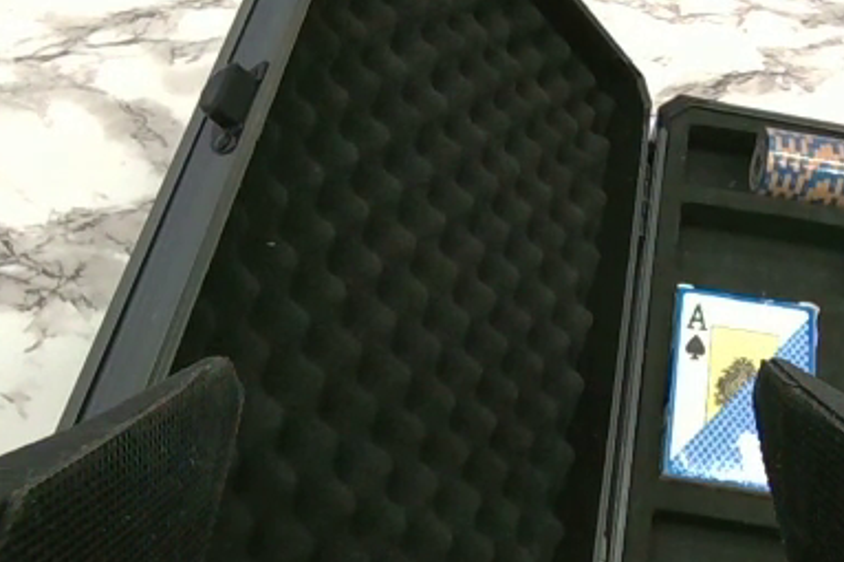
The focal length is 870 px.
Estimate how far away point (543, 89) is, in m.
0.421
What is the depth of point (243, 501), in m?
0.269
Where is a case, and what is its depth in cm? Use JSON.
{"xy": [430, 223], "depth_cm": 33.9}
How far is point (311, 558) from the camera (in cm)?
28.7
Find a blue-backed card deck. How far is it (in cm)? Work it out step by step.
Location: (726, 333)
Opposite edges: (725, 484), (750, 298)
Span in the image = √((750 - 725)² + (484 - 298)²) = 188 px
Actual span ≈ 8.8 cm
Depth = focal length · actual span / span in the image = 870 · 8.8 / 188 = 40.7 cm
